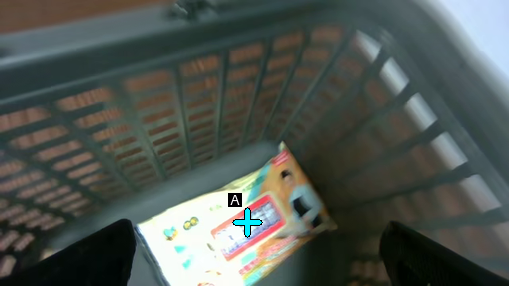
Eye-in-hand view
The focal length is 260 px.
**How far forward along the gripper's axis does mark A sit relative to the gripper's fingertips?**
around 6.6 in

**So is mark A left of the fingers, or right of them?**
left

